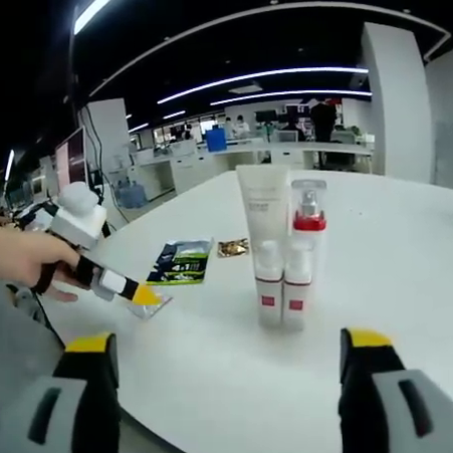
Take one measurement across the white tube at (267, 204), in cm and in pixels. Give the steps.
True size ≈ 4.8 cm
Edge pixels: (244, 205), (288, 204)
Apparent size = √((288 - 244)² + (205 - 204)²) = 44 px
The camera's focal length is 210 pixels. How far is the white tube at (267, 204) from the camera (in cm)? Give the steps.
Distance from the camera = focal length · true size / apparent size = 210 · 4.8 / 44 = 22.9 cm
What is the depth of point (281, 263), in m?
0.203
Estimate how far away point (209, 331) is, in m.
0.254
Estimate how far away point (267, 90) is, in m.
4.568
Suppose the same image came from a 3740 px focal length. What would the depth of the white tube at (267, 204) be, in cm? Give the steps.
Distance from the camera = focal length · true size / apparent size = 3740 · 4.8 / 44 = 408.0 cm
